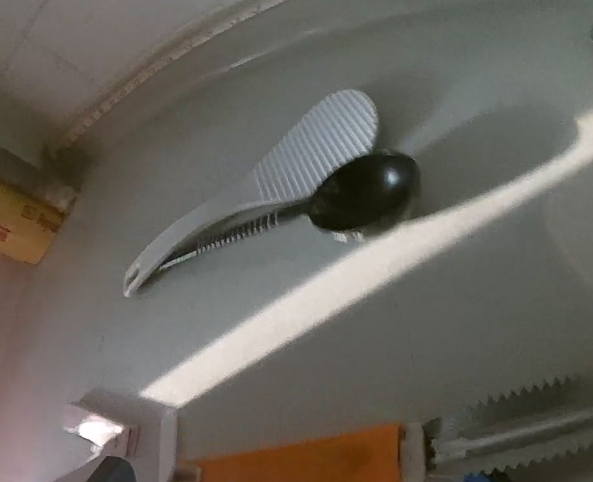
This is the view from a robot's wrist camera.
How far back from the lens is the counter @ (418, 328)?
0.141 m.

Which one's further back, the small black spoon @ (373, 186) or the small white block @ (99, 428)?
The small white block.

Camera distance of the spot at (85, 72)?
0.364 m.

